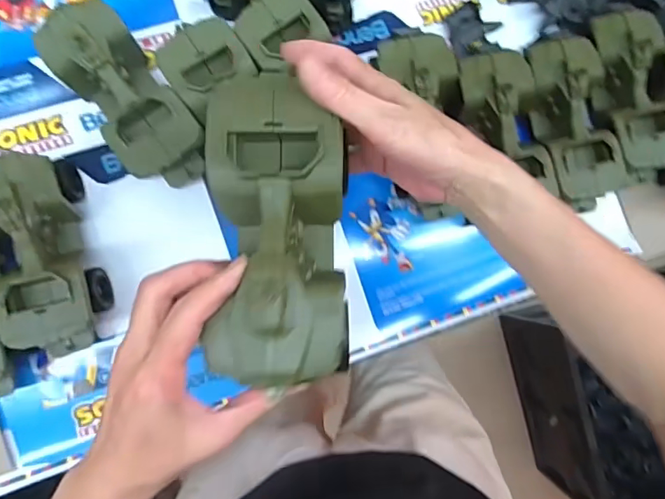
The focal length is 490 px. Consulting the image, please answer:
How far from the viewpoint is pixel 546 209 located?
28.0cm

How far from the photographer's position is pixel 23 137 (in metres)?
0.53

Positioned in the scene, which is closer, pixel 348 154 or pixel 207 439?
pixel 207 439

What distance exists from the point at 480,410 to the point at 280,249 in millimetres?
1140

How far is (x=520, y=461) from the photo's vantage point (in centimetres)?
121.1

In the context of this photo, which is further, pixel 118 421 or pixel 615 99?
pixel 615 99

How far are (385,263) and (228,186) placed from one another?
283 mm

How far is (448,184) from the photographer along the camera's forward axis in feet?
0.95

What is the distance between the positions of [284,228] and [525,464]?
1.20m

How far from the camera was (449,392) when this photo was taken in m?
0.59

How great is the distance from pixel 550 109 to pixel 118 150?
44.3cm

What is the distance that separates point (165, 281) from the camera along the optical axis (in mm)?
267

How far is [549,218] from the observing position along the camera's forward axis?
281 mm

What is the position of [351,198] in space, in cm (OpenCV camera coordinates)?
(2.2, -5.6, 53.9)

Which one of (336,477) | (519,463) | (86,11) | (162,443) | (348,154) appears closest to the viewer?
(162,443)

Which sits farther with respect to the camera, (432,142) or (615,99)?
(615,99)

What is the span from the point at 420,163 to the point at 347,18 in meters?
0.34

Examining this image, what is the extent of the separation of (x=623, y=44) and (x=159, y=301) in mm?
512

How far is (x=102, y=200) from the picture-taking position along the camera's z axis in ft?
1.75

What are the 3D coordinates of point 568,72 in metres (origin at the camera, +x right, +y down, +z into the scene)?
(0.243, -0.183, 0.482)

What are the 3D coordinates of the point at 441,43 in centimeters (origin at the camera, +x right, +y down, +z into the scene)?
(11.2, -21.0, 48.9)

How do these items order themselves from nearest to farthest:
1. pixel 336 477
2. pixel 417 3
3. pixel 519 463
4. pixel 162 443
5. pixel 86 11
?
pixel 162 443 → pixel 336 477 → pixel 86 11 → pixel 417 3 → pixel 519 463

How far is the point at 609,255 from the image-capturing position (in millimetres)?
279
